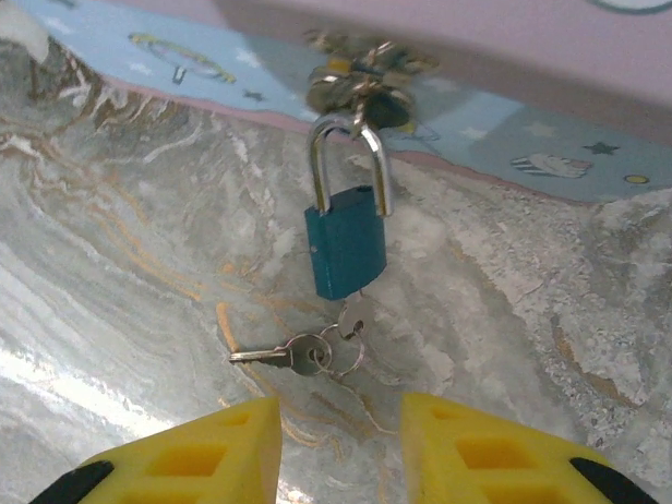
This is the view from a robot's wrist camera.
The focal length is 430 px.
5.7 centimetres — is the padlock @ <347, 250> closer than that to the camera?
No.
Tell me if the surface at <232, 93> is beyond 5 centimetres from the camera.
Yes.
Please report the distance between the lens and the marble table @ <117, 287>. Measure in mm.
130 millimetres.
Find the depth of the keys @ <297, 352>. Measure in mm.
131 millimetres.
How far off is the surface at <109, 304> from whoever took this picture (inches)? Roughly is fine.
5 inches.
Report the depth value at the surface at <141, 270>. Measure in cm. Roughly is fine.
13 centimetres.
